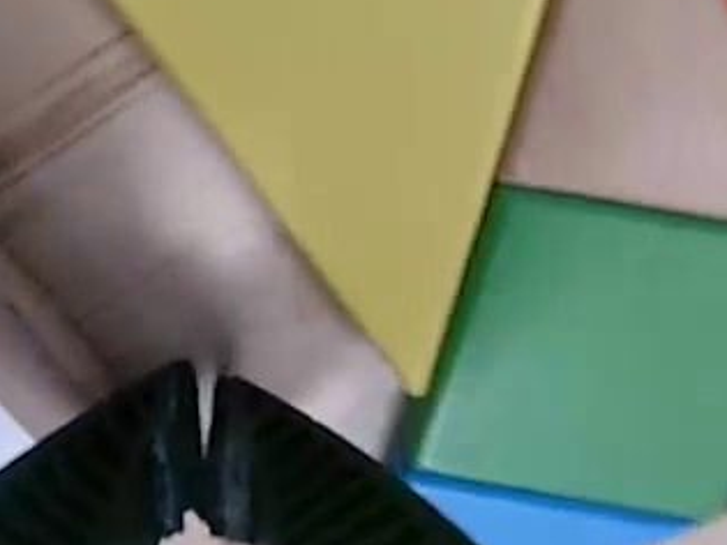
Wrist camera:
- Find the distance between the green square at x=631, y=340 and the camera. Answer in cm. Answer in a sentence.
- The z-distance from the camera to the green square at x=631, y=340 is 15.0 centimeters.
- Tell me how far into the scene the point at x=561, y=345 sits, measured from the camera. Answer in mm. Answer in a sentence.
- The depth of the point at x=561, y=345 is 150 millimeters.
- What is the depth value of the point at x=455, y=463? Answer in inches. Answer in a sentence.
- The camera is separated from the point at x=455, y=463 by 6.3 inches.
